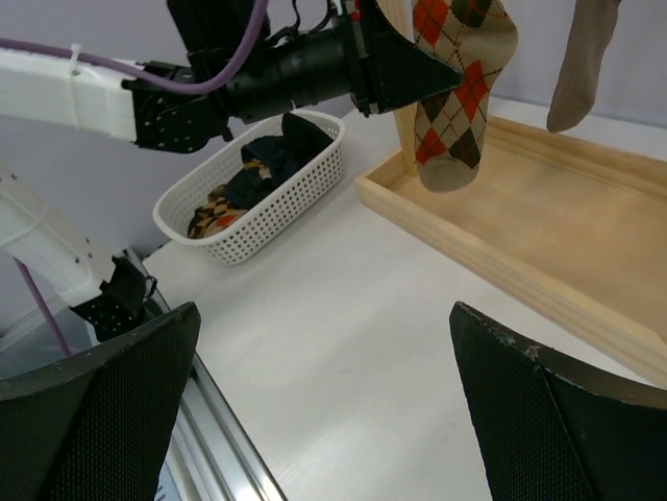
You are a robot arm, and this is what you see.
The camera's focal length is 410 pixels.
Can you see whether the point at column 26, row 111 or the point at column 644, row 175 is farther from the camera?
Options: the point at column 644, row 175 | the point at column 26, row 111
the point at column 644, row 175
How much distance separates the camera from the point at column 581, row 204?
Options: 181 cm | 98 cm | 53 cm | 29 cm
53 cm
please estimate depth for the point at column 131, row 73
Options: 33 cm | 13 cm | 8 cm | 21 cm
33 cm
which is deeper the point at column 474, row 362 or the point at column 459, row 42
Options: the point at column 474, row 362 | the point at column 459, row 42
the point at column 459, row 42
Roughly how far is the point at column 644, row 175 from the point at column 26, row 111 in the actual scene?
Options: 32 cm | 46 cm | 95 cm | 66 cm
66 cm
